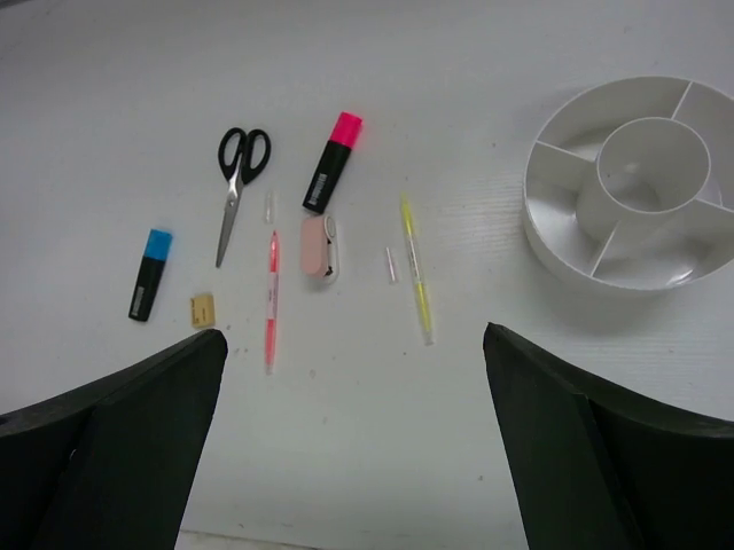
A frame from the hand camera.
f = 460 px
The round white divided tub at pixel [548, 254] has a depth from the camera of 33 cm.
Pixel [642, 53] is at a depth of 40 cm.
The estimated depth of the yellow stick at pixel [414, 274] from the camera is 43 cm.
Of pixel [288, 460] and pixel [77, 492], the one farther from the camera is pixel [288, 460].
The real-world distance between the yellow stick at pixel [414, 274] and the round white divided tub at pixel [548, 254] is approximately 14 cm.
